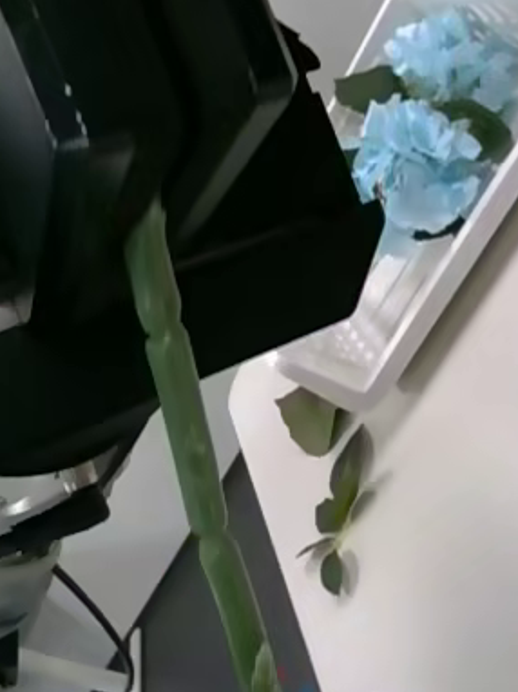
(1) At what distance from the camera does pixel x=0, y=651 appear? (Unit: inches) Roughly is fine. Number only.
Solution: 17
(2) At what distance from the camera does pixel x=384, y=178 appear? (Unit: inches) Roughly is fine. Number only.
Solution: 23
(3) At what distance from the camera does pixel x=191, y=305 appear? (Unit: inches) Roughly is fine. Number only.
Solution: 5
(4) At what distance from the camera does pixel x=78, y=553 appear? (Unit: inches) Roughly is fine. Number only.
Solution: 114
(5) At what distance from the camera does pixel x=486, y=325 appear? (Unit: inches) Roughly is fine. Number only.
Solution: 23
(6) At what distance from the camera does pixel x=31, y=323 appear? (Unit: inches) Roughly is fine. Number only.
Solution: 4
